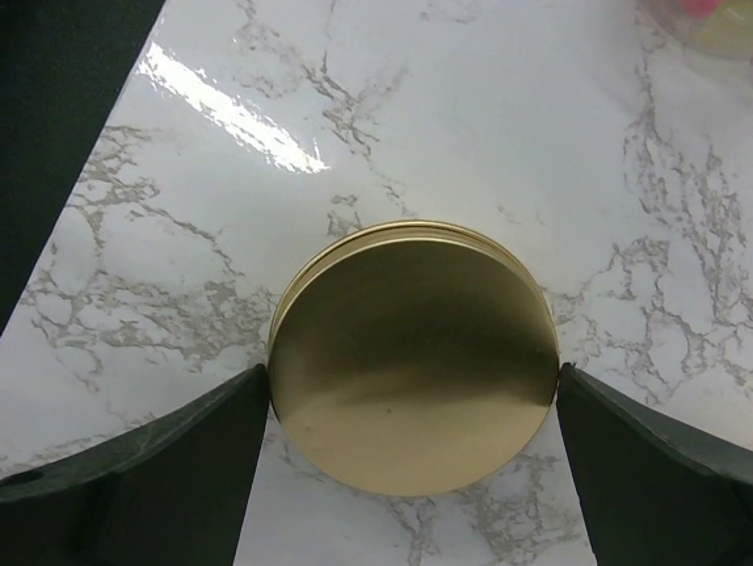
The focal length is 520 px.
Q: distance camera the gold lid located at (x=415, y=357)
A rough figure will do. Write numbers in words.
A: fourteen centimetres
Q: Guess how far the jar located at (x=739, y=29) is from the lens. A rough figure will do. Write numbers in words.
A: thirteen centimetres
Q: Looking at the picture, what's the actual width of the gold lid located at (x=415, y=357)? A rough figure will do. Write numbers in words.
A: eight centimetres
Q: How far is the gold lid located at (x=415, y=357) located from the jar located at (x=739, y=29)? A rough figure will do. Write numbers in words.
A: twelve centimetres
